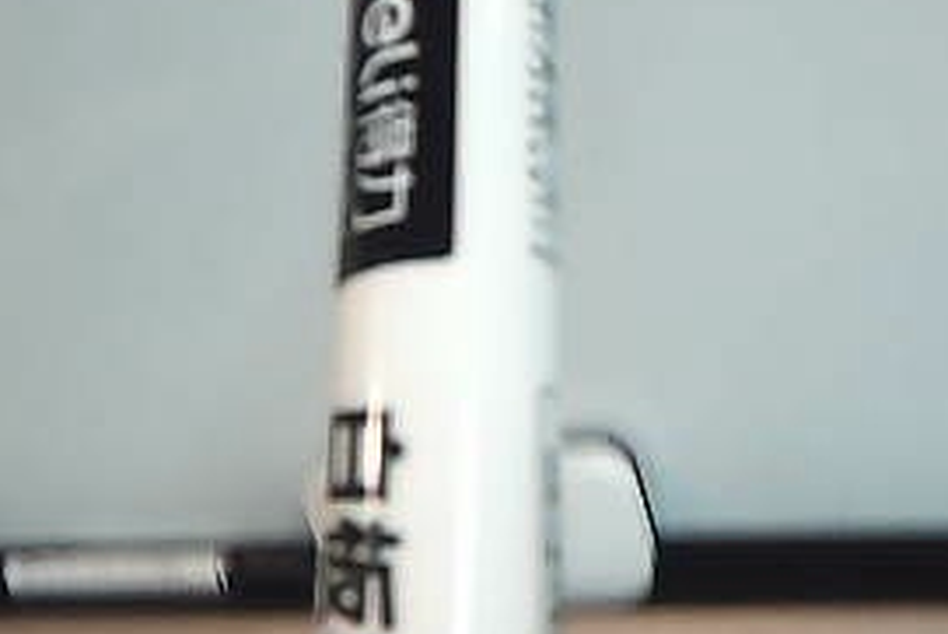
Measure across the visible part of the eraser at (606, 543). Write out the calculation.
Real size ~ 6.2 cm
Edge pixels: (606, 436), (606, 604)
Apparent size = 604 - 436 = 168 px
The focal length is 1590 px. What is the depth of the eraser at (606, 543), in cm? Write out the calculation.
Depth = focal length * real size / apparent size = 1590 * 6.2 / 168 = 58.7 cm
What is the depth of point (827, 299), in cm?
51.1
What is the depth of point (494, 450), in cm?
9.6
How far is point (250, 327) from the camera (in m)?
0.58
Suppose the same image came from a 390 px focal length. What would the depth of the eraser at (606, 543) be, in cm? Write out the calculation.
Depth = focal length * real size / apparent size = 390 * 6.2 / 168 = 14.4 cm
